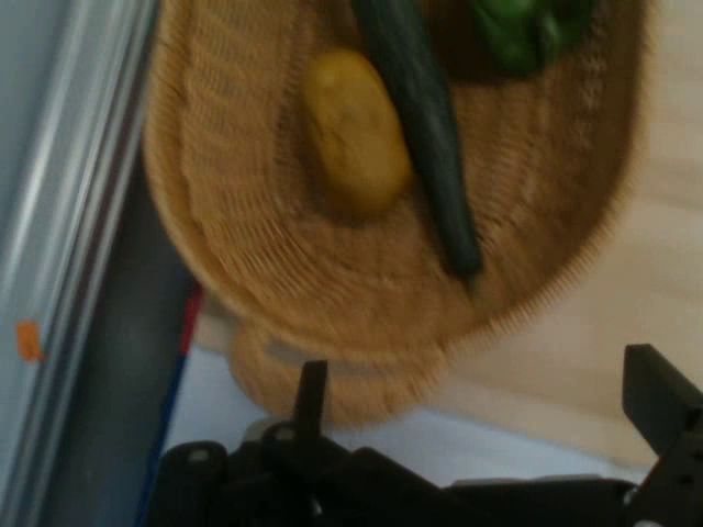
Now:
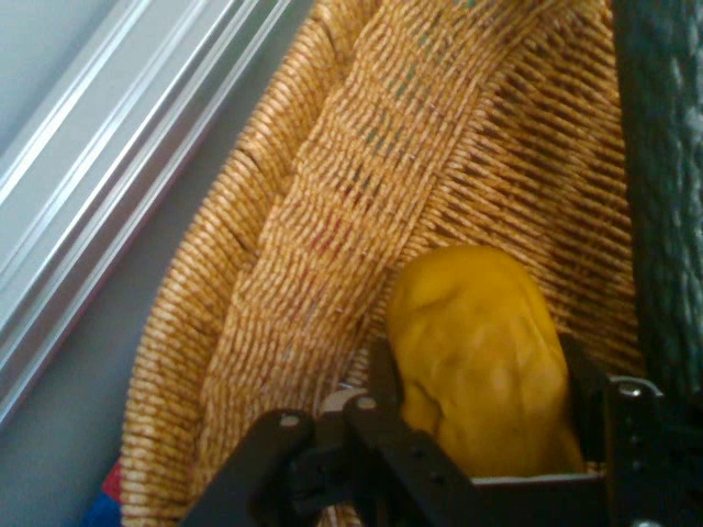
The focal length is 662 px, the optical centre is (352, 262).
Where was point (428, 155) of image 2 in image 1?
[268, 20]
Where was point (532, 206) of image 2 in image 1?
[334, 31]
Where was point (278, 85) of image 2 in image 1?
[167, 3]
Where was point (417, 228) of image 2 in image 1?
[275, 63]
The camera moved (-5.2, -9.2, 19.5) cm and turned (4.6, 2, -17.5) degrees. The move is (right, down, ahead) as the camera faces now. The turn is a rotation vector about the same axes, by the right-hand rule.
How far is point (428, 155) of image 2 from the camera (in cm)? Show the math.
Match in image 1: (268, 20)
Lens distortion: small
Corrected for the turn = (268, 20) rotated by (-4.6, -2, 17.5) degrees = (314, 60)
Disparity in x = 314 - 428 = -114 px
Pixels from centre = 314 - 352 = -38 px
Depth = (focal length * move right - pixels from centre * move ahead) / disparity = (662 * (-5.2) - (-38) * 19.5) / (-114) = (-3442.4 - (-741)) / (-114) = -2701.4 / (-114) = 23.7 cm
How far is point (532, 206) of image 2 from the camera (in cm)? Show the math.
Match in image 1: (334, 31)
Lens distortion: small
Corrected for the turn = (334, 31) rotated by (-4.6, -2, 17.5) degrees = (373, 90)
Disparity in x = 373 - 532 = -159 px
Pixels from centre = 373 - 352 = 21 px
Depth = (focal length * move right - pixels from centre * move ahead) / disparity = (662 * (-5.2) - 21 * 19.5) / (-159) = (-3442.4 - 409.5) / (-159) = -3851.9 / (-159) = 24.2 cm
